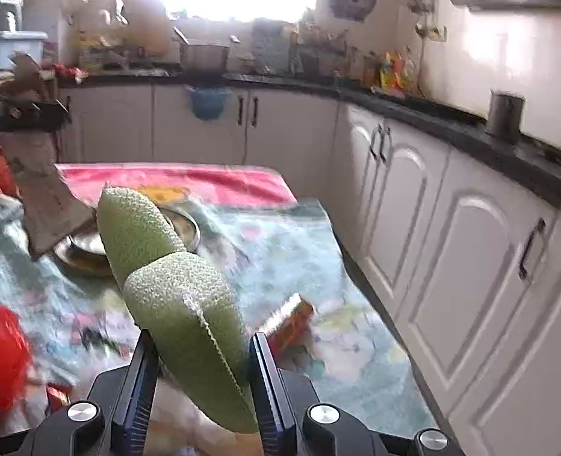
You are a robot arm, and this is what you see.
> Need depth of point (262, 124) from the camera. In centimetres, please. Use a full sentence.
The distance between the camera and point (262, 124) comes out to 160.6 centimeters.
> Measured from the camera, is point (187, 213) farther than point (298, 167)?
Nope
> 5 centimeters: is point (147, 274) farther than that from the camera?
Yep
> What's the distance to point (420, 68) from the camera position in centimetres? Use a full sentence.
In this image, the depth of point (420, 68) is roughly 180.1 centimeters.
